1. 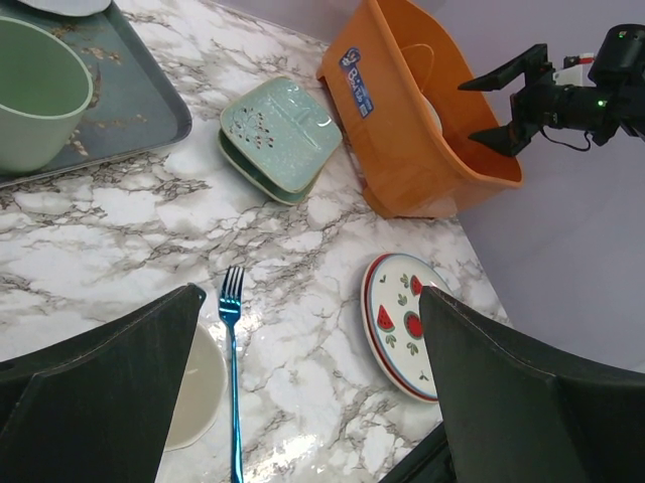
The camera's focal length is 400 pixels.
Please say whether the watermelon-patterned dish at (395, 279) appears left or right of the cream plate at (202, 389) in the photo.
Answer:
Right.
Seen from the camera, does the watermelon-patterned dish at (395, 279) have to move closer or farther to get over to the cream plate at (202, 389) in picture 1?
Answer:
Closer.
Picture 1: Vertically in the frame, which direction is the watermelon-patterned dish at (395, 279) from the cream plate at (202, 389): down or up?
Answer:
Up.
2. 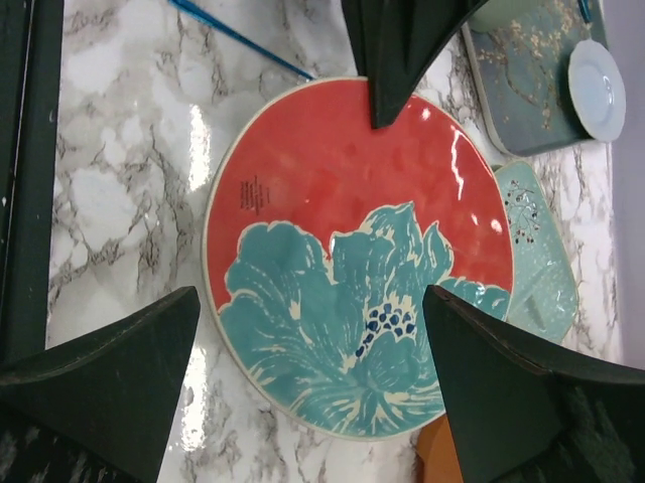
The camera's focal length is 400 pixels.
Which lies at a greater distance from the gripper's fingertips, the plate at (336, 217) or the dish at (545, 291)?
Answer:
The dish.
